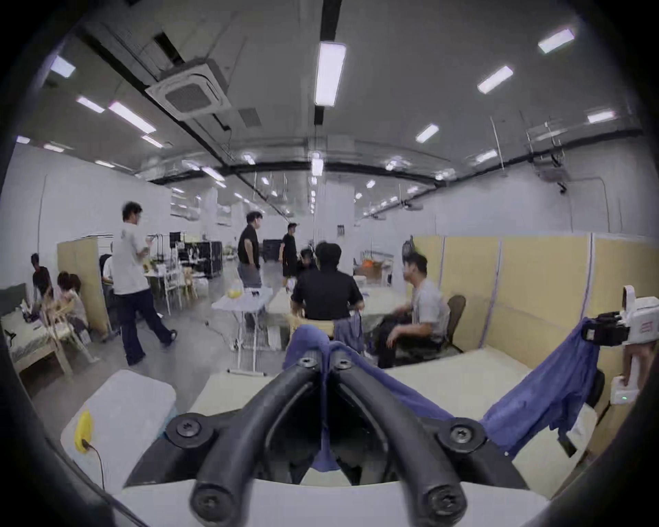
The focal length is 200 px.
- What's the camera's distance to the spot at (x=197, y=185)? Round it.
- 6.12 m from the camera.
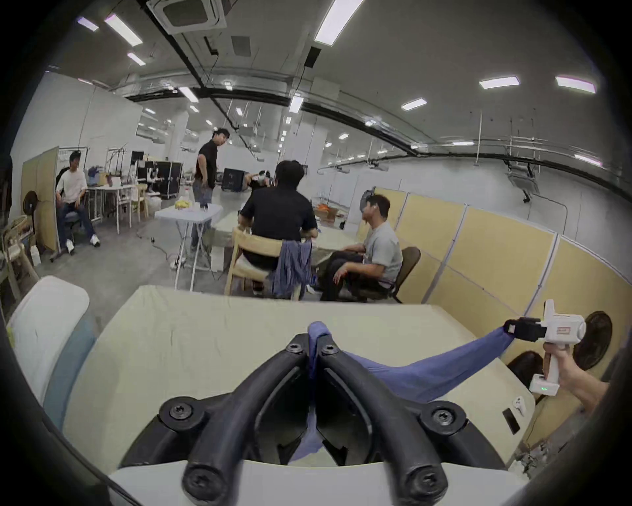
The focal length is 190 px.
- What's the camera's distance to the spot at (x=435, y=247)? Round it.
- 1.78 m from the camera.
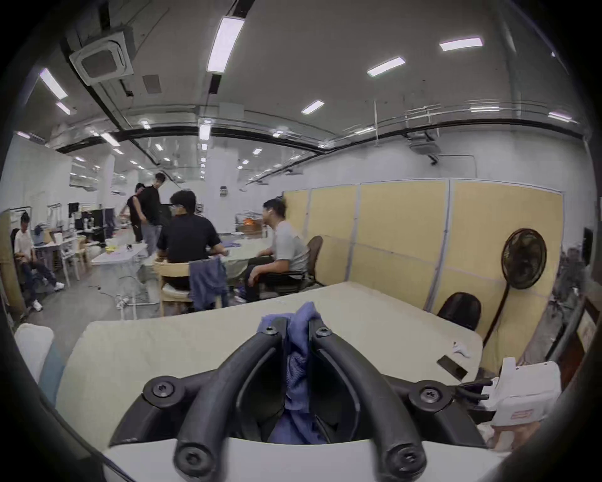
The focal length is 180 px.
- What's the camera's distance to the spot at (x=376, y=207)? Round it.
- 1.66 m from the camera.
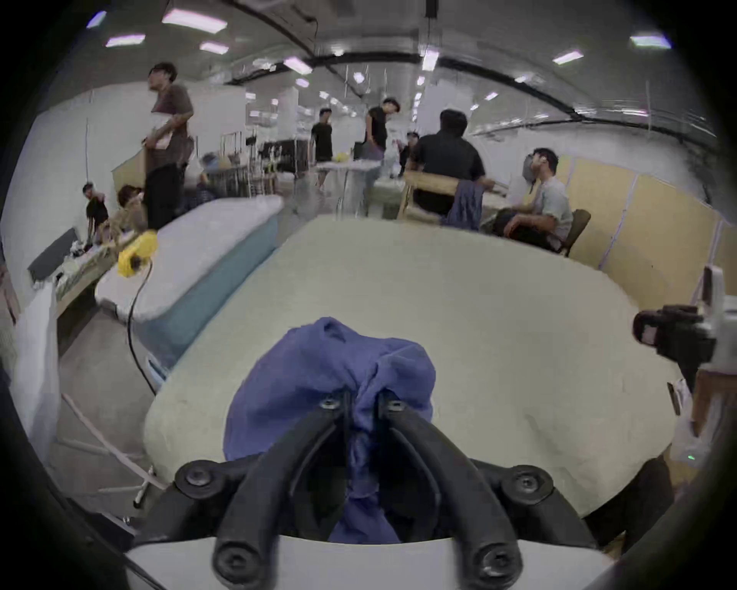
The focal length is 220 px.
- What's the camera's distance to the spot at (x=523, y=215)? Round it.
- 1.24 m from the camera.
